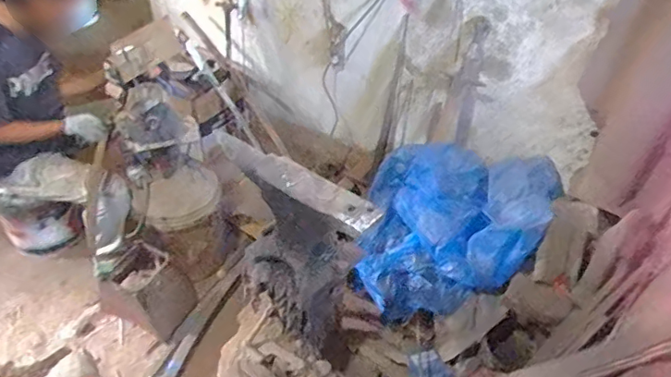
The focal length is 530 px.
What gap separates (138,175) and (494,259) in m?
1.20

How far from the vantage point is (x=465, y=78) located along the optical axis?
1.99m

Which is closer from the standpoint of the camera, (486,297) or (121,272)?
(486,297)

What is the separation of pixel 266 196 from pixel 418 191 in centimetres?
68.2

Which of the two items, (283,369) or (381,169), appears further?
(381,169)

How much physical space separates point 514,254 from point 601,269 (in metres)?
0.24

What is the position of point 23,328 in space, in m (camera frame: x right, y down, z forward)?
(-1.151, 0.517, 1.955)

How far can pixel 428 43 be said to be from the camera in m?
2.03

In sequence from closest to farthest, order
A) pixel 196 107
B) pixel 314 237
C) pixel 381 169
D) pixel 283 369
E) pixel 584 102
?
1. pixel 314 237
2. pixel 283 369
3. pixel 584 102
4. pixel 381 169
5. pixel 196 107

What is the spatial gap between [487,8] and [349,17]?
59.3 cm

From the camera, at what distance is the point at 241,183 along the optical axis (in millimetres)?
2588

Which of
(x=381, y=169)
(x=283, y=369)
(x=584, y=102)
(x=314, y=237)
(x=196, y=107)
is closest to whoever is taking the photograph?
(x=314, y=237)

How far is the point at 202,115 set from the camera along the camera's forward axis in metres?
2.60

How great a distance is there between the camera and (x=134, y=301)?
6.232ft

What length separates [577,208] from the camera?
1742 mm

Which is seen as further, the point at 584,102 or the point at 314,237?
the point at 584,102

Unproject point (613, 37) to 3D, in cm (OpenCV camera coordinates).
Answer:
(83.6, -45.5, 159.5)

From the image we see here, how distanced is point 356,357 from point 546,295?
0.64 metres

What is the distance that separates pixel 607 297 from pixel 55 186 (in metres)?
1.71

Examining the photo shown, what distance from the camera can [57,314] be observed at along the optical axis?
1.97 m

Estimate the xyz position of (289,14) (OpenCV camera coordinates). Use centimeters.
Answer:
(-20.8, -79.1, 240.4)

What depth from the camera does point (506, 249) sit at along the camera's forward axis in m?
1.65

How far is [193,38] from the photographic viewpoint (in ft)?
8.30
